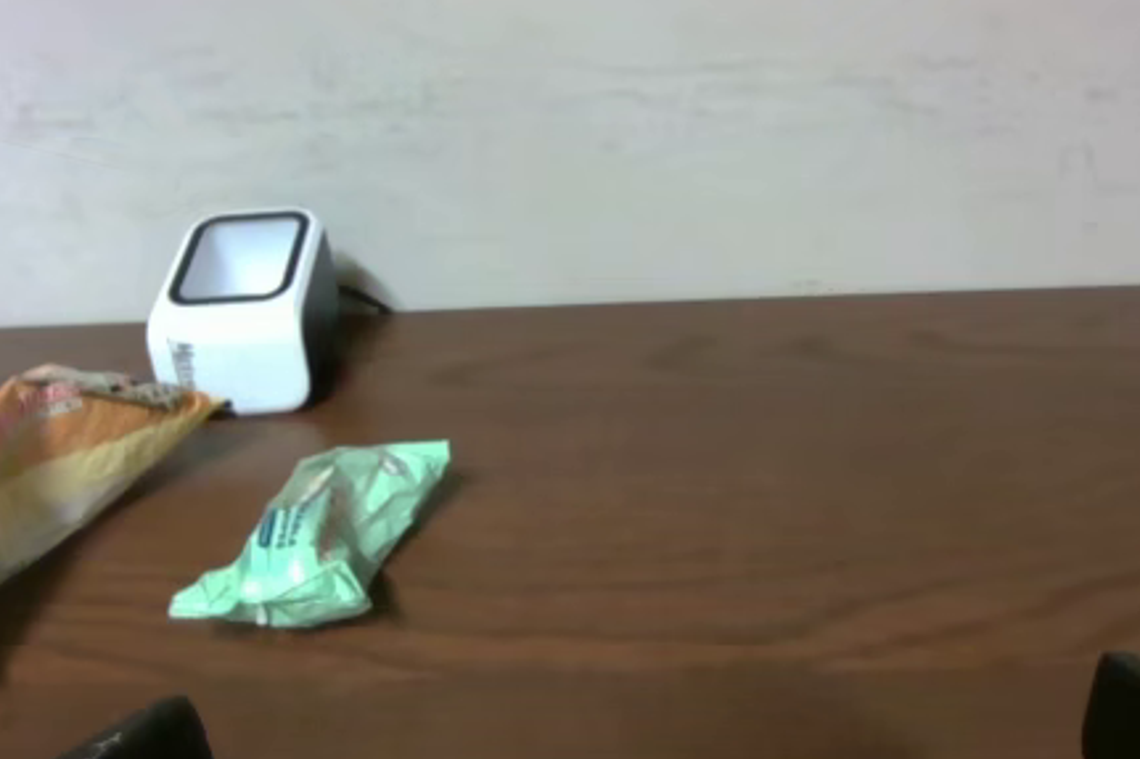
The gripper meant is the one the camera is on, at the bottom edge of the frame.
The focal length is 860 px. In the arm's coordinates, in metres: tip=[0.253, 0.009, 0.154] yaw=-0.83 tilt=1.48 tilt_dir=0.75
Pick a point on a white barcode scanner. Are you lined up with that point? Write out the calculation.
White barcode scanner: pixel (242, 337)
Spot straight below the gripper: below the picture
Offset right in the picture: about -0.218 m
Offset up in the picture: about 0.369 m
Picture right, in the arm's axes = (cos(yaw), sin(yaw)) = (cos(-0.83), sin(-0.83)) = (0.675, -0.738)
Picture up, in the arm's axes = (-sin(yaw), cos(yaw)) = (0.738, 0.675)
Move = offset right * picture right + offset up * picture up = -0.218 * (0.675, -0.738) + 0.369 * (0.738, 0.675) = (0.125, 0.410) m
New position = tip + move = (0.253, 0.009) + (0.125, 0.410) = (0.378, 0.419) m
Length of the move = sqrt(0.125^2 + 0.410^2) = 0.429 m
Lined up (within 0.02 m)? 0.429 >= 0.02, so no
